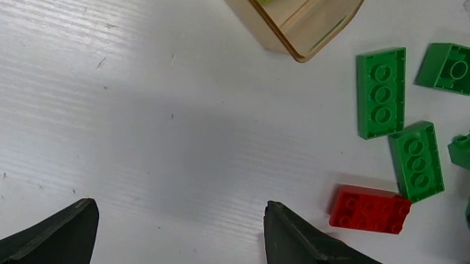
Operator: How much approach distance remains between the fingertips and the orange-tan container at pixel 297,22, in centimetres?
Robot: About 16.1 centimetres
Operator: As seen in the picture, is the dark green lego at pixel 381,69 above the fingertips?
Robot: Yes
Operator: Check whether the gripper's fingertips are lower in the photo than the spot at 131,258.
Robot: No
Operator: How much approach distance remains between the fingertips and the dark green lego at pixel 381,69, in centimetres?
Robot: About 14.7 centimetres
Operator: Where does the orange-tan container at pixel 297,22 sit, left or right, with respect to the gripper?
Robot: Right
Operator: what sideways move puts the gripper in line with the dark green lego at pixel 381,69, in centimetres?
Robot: 14.7 centimetres to the right
